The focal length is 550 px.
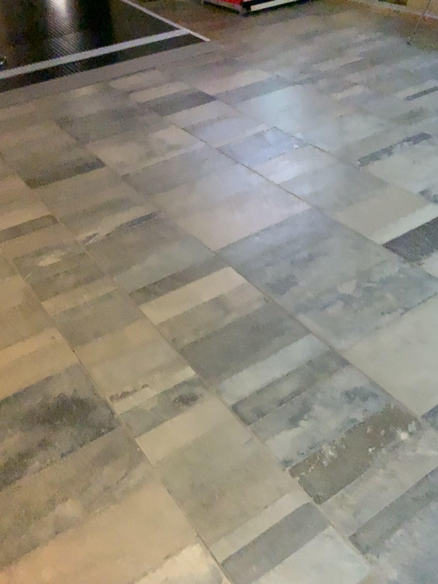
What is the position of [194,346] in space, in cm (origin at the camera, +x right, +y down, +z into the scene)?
(-9, 20, 202)

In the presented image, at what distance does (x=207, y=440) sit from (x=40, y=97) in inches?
136

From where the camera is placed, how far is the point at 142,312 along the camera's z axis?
7.17 feet

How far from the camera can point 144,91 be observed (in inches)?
165

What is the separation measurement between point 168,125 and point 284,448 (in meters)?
2.57

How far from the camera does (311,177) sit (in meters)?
2.96

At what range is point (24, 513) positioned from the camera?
1.55 m

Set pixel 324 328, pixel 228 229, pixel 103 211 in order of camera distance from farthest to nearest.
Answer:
pixel 103 211
pixel 228 229
pixel 324 328

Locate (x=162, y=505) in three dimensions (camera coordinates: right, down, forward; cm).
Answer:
(-16, 59, 154)

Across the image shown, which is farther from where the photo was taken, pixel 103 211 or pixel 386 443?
pixel 103 211

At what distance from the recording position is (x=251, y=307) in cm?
217

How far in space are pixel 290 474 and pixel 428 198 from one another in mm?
1715

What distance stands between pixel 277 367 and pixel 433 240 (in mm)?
1032

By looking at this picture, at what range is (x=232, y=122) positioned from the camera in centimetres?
360

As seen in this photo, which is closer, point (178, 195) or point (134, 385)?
point (134, 385)

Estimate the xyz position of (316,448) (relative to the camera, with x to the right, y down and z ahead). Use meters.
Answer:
(0.29, 0.47, 1.65)

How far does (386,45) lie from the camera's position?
482cm

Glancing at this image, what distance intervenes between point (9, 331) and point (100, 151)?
5.22 feet

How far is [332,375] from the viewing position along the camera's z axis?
73.8 inches

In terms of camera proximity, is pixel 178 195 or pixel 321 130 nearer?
pixel 178 195

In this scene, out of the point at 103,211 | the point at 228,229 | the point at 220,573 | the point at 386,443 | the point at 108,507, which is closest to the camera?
the point at 220,573

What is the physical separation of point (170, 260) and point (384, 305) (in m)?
0.93

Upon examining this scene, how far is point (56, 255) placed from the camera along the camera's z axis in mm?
2535
